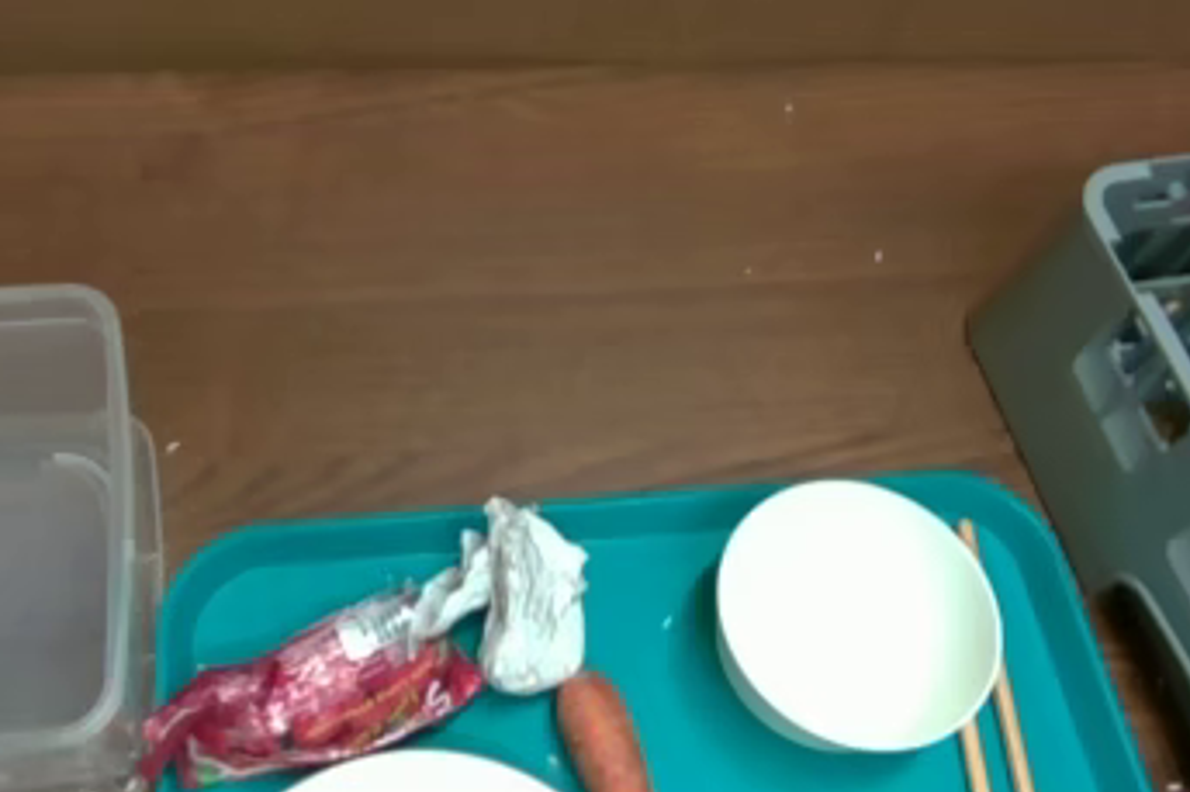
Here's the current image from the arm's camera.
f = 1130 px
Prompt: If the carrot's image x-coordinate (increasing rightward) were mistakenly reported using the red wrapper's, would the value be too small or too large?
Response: Too small.

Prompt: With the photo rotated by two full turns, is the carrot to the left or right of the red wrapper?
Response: Right.

